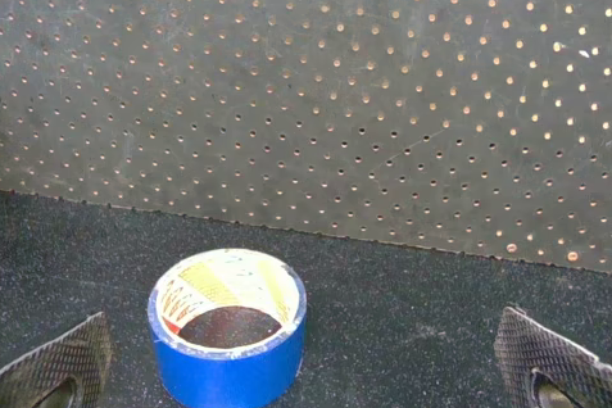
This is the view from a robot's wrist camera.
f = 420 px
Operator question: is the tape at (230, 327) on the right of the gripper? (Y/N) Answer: N.
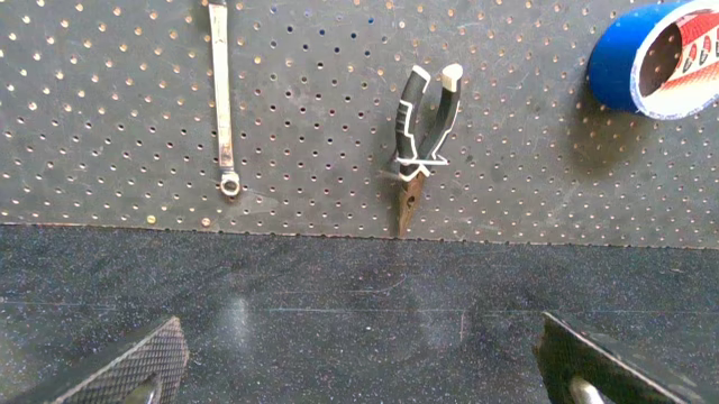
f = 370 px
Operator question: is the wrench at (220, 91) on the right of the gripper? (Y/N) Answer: N.
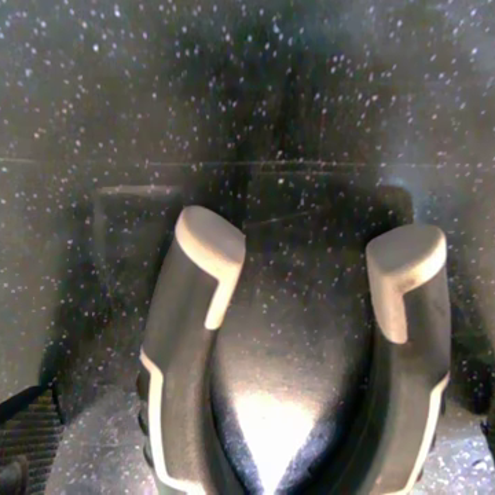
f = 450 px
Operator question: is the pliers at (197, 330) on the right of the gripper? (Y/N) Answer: N.
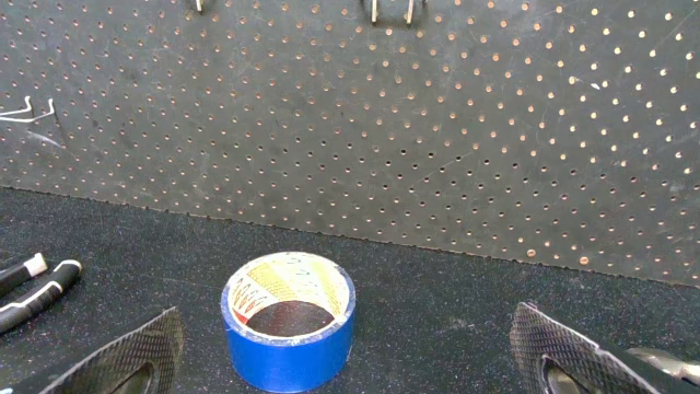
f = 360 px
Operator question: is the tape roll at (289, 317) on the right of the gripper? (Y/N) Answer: N.
